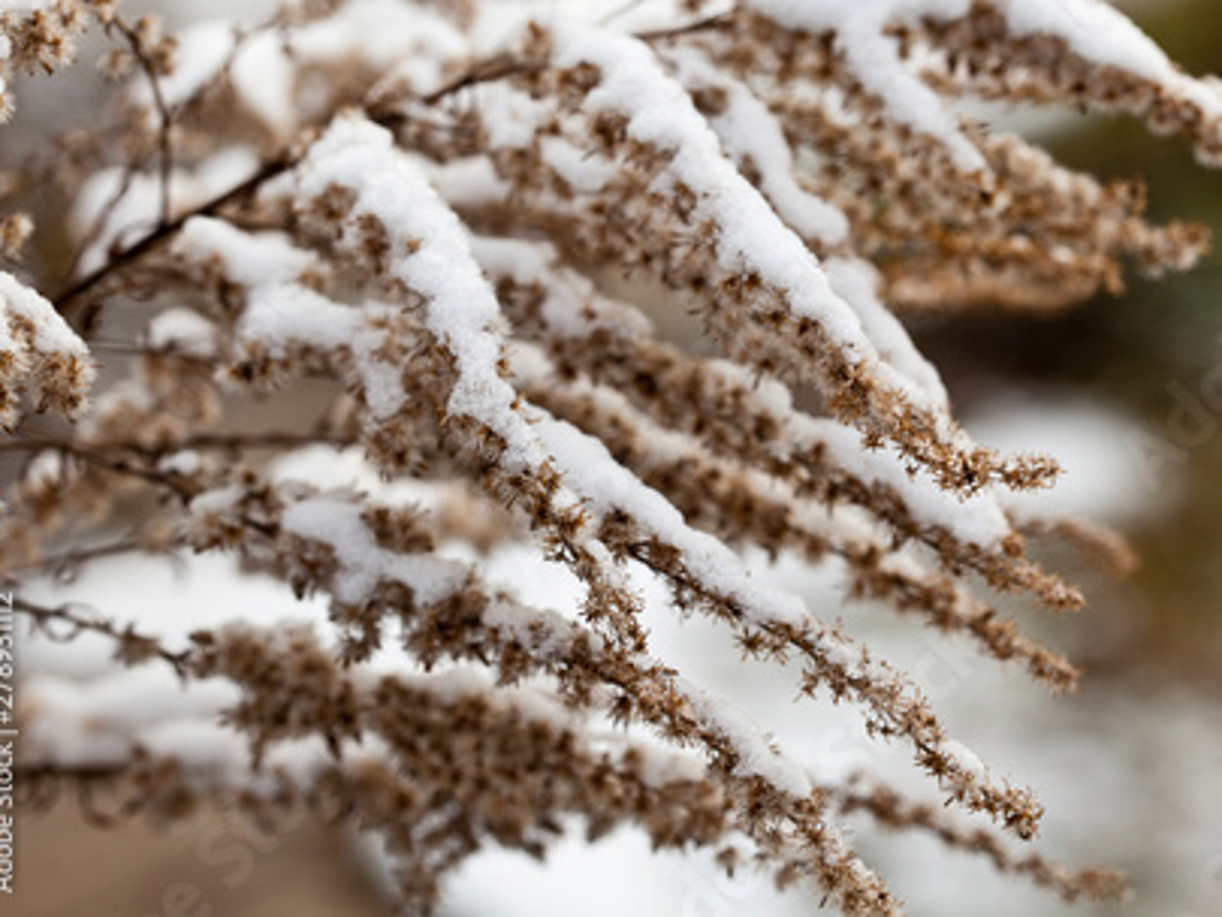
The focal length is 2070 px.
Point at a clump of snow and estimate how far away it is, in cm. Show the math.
Location: (426, 266)
Edge pixels: (339, 119), (538, 463)
Apparent span = √((538 - 339)² + (463 - 119)²) = 397 px
Physical span ≈ 5.0 cm
Depth = focal length · physical span / apparent span = 2070 · 5.0 / 397 = 26.1 cm
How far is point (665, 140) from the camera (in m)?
0.263
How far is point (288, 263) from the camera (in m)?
0.291
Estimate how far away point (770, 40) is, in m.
0.291
